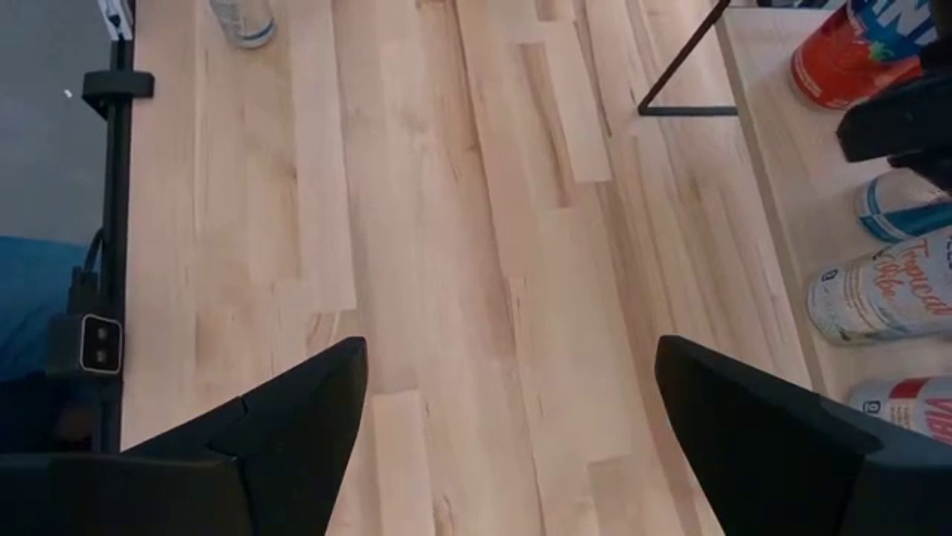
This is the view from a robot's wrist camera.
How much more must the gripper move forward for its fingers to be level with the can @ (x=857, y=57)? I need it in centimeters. 26.6
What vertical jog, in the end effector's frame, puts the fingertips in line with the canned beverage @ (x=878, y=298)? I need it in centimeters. 5.7 down
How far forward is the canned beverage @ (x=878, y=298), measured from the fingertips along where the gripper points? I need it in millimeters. 159
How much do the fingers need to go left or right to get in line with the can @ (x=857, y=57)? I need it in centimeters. 25.6 right
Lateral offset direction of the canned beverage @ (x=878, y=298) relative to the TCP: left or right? right
